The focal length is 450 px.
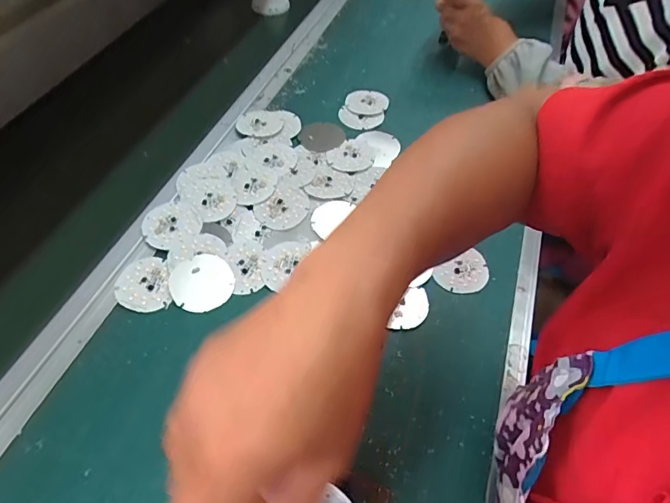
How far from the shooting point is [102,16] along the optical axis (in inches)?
27.46

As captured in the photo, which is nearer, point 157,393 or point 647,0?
point 157,393

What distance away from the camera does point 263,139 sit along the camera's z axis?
1.916ft

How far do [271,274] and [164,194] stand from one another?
16.7cm

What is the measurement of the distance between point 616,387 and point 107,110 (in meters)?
0.892

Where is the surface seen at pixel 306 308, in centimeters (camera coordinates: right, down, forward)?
(-1.1, 2.2, 17.7)

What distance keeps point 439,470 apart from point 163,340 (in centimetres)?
26.4

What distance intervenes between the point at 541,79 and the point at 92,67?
0.724m

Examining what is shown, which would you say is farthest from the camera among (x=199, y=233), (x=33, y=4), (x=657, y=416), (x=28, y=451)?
(x=33, y=4)

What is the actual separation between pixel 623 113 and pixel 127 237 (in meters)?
0.447

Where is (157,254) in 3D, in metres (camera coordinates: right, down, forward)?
(-0.184, 0.003, 0.470)

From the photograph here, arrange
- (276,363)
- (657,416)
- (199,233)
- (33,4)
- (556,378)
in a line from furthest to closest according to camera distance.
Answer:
(33,4) → (199,233) → (556,378) → (657,416) → (276,363)

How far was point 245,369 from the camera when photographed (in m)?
0.169

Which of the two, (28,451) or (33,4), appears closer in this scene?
(28,451)

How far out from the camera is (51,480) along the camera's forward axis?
34.2 cm

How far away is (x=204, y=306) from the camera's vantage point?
440 mm

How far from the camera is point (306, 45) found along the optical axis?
74.4cm

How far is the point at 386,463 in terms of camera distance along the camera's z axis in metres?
0.364

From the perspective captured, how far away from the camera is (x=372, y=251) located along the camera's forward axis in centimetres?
18.9

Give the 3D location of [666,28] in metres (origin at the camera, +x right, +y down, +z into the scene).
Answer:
(0.387, -0.260, 0.529)

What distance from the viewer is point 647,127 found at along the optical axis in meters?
0.213

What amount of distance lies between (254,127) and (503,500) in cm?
49.6

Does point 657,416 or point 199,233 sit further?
point 199,233
